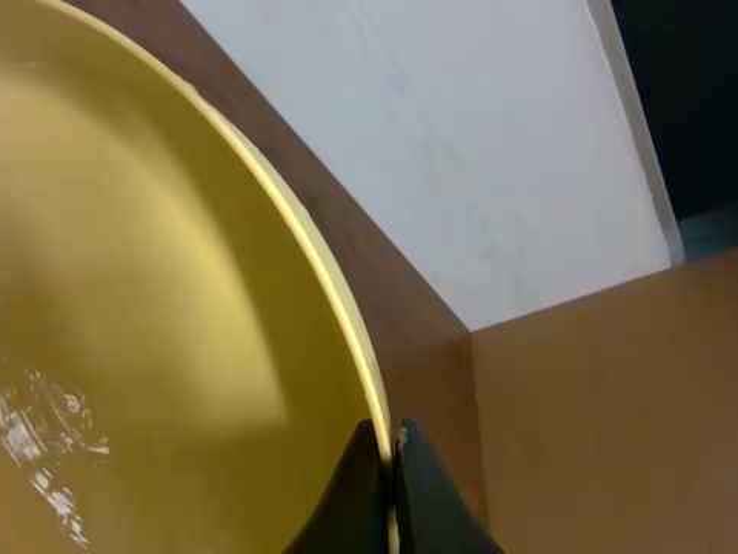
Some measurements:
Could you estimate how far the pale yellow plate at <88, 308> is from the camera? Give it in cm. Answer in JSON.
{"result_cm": 13.1}
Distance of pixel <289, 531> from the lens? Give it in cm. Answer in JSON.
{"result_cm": 12.0}
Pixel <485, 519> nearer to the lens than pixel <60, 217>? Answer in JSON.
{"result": false}
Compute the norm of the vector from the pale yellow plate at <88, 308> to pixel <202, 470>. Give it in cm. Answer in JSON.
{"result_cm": 5.2}
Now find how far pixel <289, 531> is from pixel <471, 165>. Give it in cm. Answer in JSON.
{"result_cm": 59.6}
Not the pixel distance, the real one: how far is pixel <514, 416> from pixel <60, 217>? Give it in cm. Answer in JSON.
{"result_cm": 74.8}
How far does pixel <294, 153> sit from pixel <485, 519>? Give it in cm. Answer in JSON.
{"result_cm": 56.1}
